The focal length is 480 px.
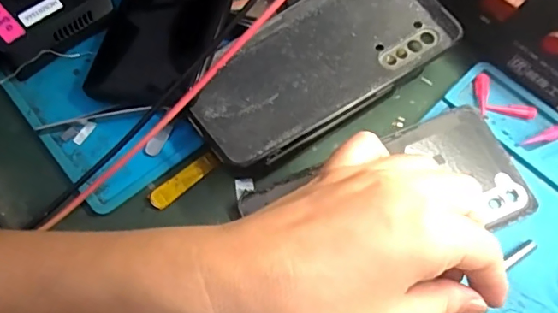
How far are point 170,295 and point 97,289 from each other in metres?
0.030

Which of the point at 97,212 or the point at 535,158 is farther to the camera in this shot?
the point at 535,158

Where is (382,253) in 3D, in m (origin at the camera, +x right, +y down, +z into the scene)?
(0.037, 0.037, 0.190)

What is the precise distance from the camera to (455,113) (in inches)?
12.31

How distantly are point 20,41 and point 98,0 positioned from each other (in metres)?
0.053

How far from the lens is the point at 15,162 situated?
0.259 metres

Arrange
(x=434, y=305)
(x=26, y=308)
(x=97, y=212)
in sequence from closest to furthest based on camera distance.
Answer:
(x=26, y=308) → (x=434, y=305) → (x=97, y=212)

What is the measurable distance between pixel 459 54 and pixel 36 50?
0.265 metres

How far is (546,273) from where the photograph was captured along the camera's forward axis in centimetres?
28.6

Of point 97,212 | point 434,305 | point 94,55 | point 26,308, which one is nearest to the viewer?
point 26,308

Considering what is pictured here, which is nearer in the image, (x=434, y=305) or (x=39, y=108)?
(x=434, y=305)

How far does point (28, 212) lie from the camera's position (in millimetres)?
250

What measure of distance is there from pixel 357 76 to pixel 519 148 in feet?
0.342

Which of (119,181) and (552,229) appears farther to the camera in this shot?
(552,229)

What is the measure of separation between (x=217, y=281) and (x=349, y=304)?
5.0 cm

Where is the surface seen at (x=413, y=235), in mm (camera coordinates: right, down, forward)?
(49, 30, 195)

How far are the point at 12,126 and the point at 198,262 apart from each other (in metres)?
0.160

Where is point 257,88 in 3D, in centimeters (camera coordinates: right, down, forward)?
(-1.4, -4.0, 28.4)

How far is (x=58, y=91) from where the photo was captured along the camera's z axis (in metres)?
0.280

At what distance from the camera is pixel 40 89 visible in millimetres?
279

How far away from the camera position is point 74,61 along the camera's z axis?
28.6 cm

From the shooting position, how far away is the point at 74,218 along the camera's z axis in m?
0.255

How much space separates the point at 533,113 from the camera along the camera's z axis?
0.321 metres
